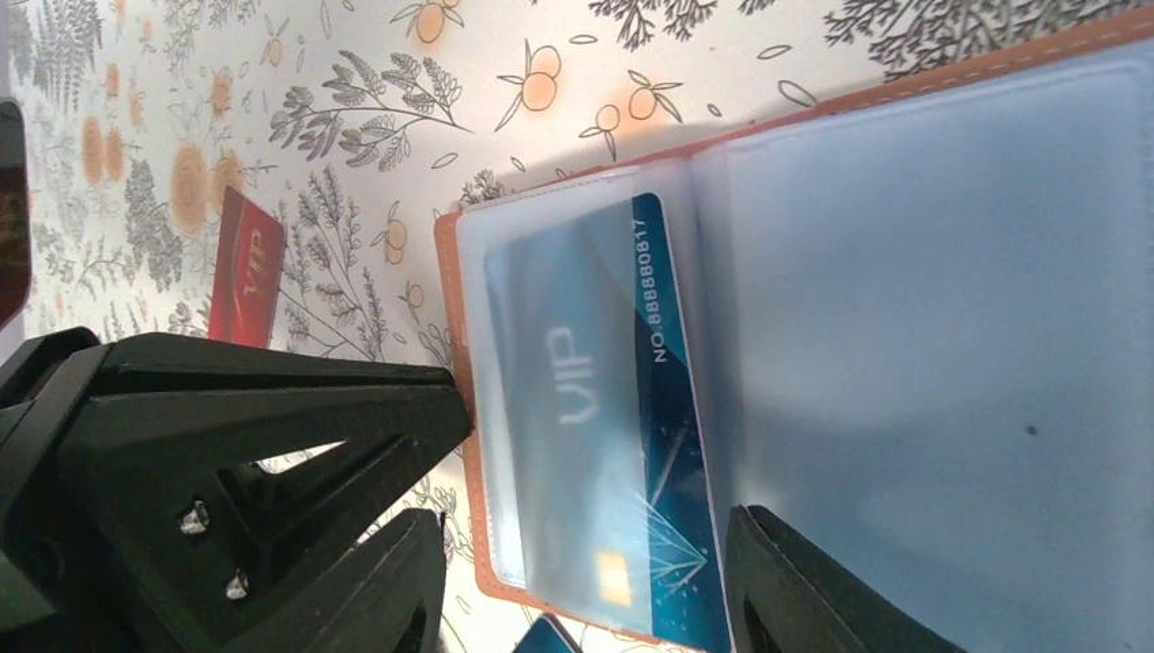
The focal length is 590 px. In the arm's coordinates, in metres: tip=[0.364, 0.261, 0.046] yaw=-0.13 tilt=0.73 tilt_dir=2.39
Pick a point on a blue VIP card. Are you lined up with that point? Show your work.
Blue VIP card: pixel (583, 291)
Spot straight below the gripper: (659, 502)
Offset right in the picture ≈ -0.017 m
Offset up in the picture ≈ 0.041 m
Picture right, in the arm's axes = (cos(yaw), sin(yaw)) = (cos(-0.13), sin(-0.13)) = (0.992, -0.130)
Picture up, in the arm's axes = (-sin(yaw), cos(yaw)) = (0.130, 0.992)
Move = offset right × picture right + offset up × picture up = -0.017 × (0.992, -0.130) + 0.041 × (0.130, 0.992) = (-0.012, 0.043) m
Goal = tip + move = (0.364, 0.261) + (-0.012, 0.043) = (0.352, 0.304) m
Length of the move = √((-0.012)² + 0.043²) = 0.045 m
Lined up (within 0.02 m)? 0.045 ≥ 0.02, so no
